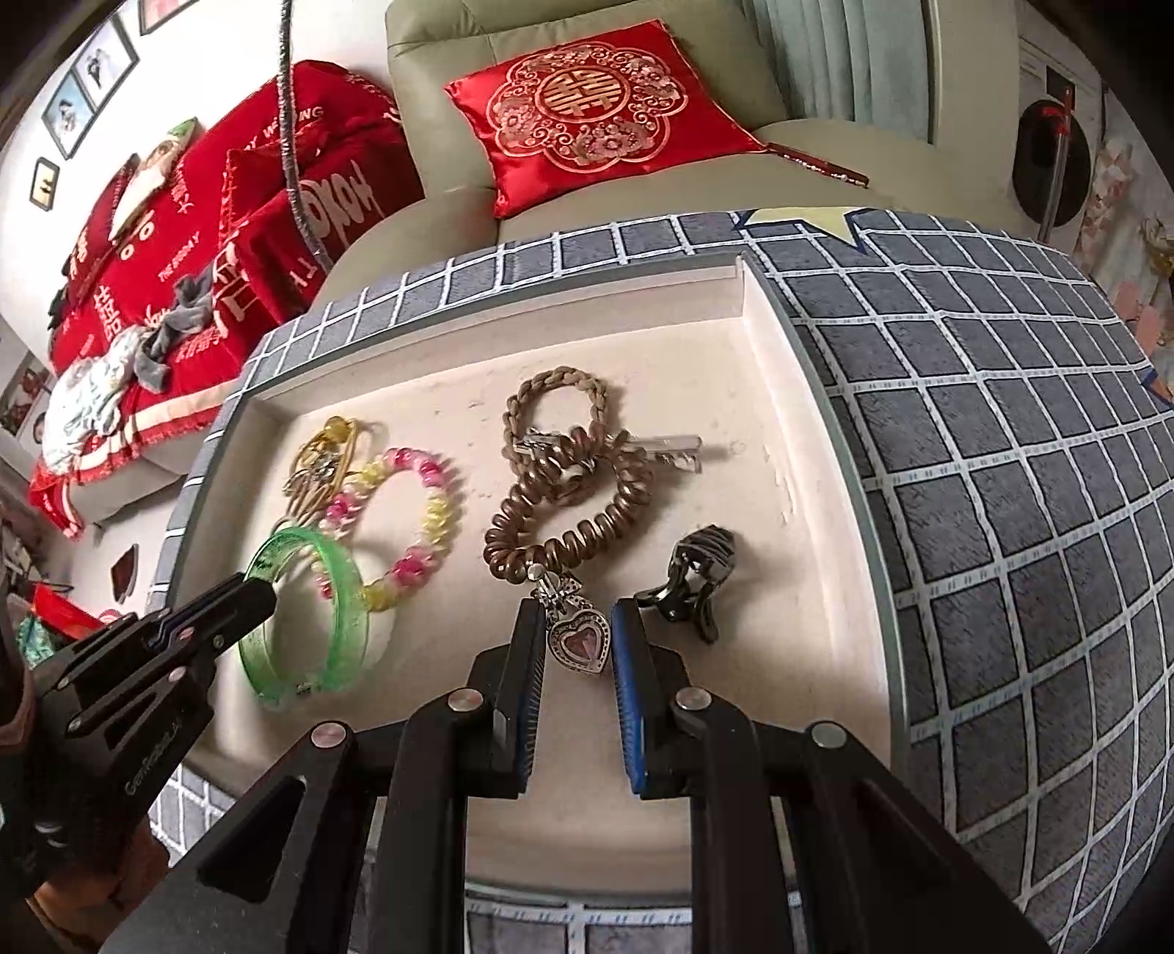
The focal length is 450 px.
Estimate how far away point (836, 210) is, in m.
0.218
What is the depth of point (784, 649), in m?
0.117
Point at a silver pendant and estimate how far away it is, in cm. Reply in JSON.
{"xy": [577, 627], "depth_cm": 12.9}
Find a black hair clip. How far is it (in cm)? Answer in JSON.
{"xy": [703, 561], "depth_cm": 12.4}
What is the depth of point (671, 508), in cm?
14.7
